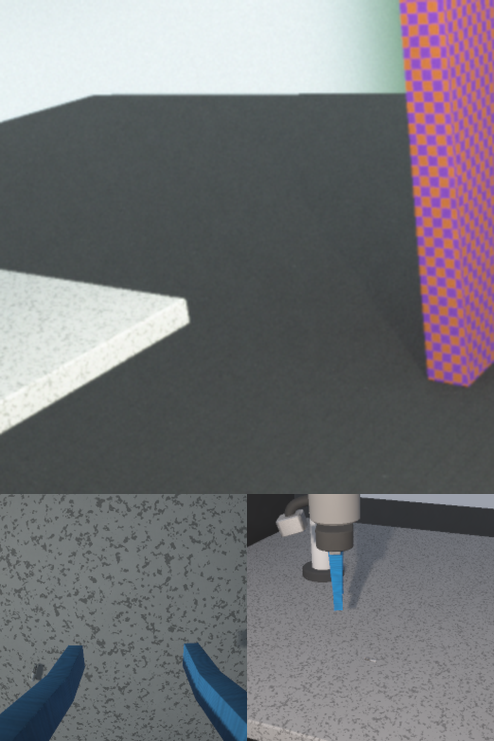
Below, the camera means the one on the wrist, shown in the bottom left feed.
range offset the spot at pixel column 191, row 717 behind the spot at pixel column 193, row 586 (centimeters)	4.1
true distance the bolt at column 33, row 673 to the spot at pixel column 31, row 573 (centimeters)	8.2
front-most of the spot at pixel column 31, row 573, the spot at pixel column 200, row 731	spot at pixel column 31, row 573
